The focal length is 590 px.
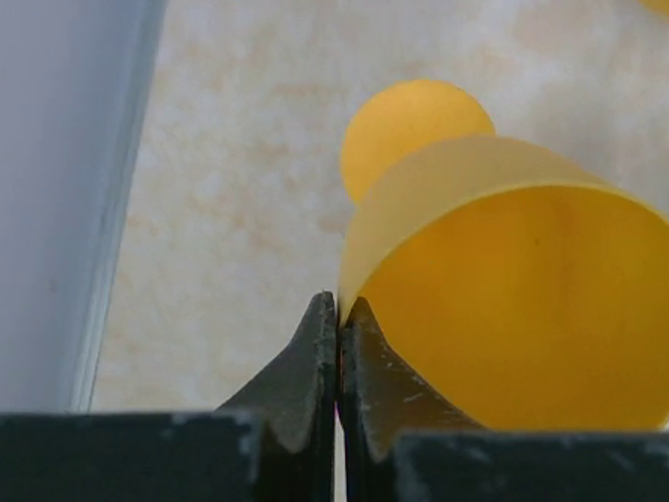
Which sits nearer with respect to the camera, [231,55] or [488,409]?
[488,409]

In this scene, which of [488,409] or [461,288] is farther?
[461,288]

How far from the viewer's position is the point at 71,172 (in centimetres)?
53.0

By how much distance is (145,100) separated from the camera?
529mm

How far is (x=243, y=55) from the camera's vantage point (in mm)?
493

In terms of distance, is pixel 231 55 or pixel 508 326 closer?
pixel 508 326

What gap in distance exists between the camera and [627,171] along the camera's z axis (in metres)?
0.37

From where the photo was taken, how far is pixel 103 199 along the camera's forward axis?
53.5 centimetres

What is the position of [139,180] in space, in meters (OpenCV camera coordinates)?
(-0.170, -0.062, 0.514)

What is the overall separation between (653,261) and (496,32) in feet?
1.03

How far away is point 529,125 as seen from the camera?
39.3 centimetres

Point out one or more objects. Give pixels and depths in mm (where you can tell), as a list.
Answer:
- yellow wine glass (529,297)
- pale marbled table (288,11): 482 mm

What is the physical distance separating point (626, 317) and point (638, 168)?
0.25 meters

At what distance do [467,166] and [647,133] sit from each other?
0.28 meters

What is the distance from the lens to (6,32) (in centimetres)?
46.2

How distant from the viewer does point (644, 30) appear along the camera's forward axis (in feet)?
1.23

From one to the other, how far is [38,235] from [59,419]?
52.5cm

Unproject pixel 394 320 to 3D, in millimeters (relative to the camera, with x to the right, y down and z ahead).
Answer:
(19, 22, 191)
